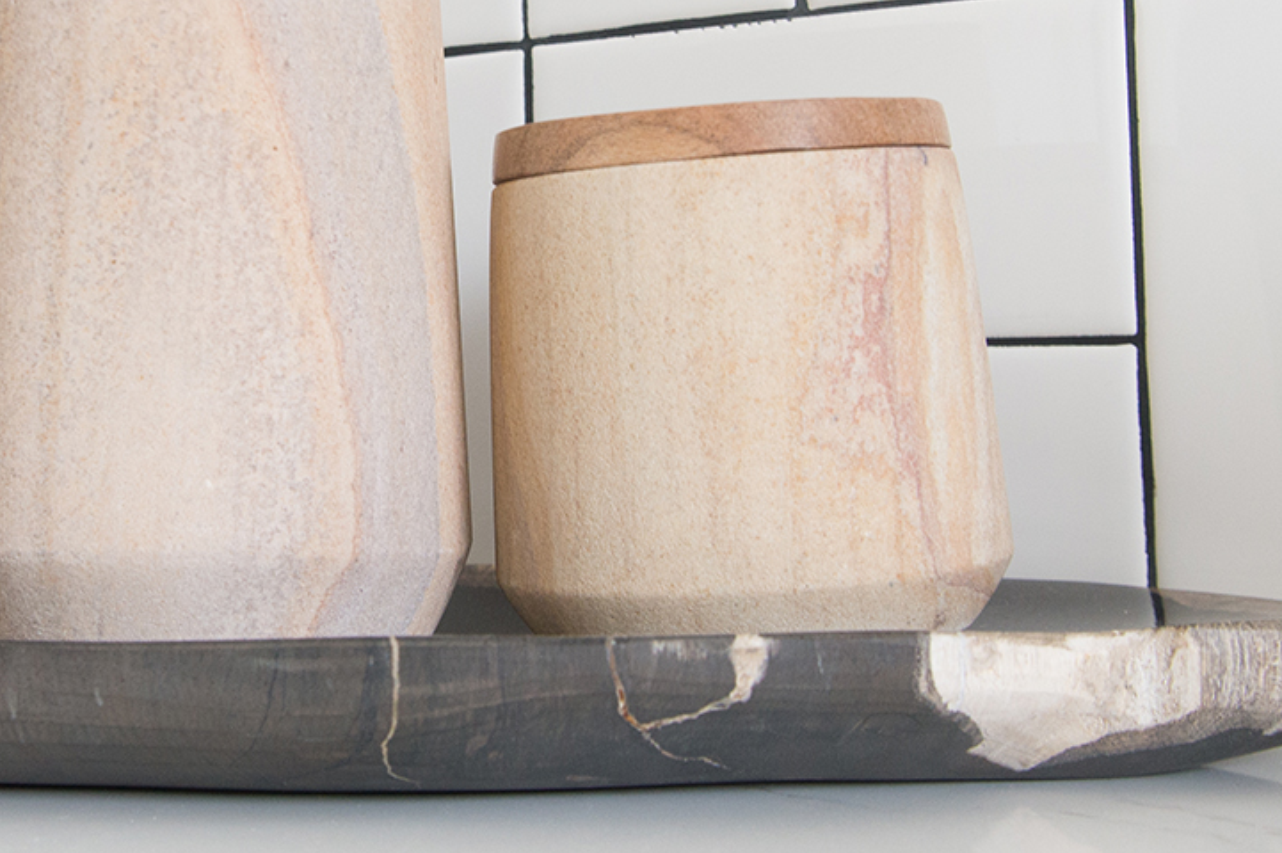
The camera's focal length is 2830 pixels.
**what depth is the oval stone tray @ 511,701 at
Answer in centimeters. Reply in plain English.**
The camera is 55.9 cm from the oval stone tray @ 511,701.

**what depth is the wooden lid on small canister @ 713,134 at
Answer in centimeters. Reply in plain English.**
The camera is 61.8 cm from the wooden lid on small canister @ 713,134.

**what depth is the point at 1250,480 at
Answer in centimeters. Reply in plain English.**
The camera is 74.5 cm from the point at 1250,480.

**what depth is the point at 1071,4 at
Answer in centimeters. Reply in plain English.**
The camera is 78.2 cm from the point at 1071,4.

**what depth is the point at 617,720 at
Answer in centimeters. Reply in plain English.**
The camera is 56.0 cm from the point at 617,720.

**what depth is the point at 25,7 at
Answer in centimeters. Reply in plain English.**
The camera is 63.5 cm from the point at 25,7.

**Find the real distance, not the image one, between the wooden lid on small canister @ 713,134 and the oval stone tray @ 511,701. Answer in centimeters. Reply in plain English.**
13.4 cm or so.

